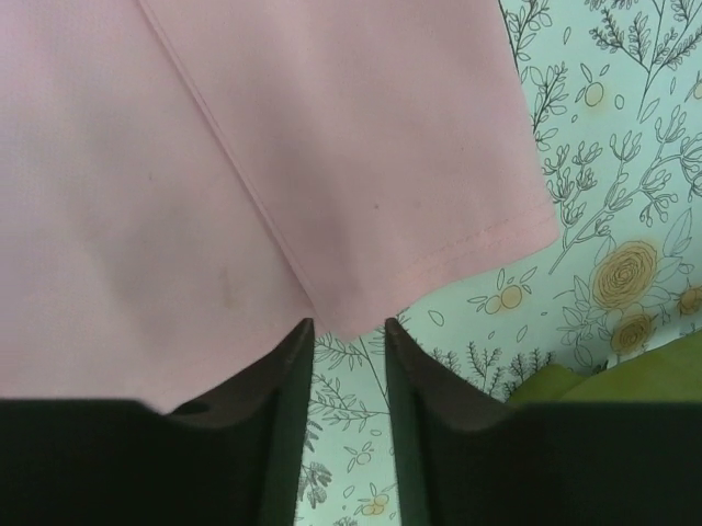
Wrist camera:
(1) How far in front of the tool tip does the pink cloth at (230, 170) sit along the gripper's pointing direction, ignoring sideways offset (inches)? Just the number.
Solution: 1.7
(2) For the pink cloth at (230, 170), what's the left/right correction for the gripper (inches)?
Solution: left by 1.6
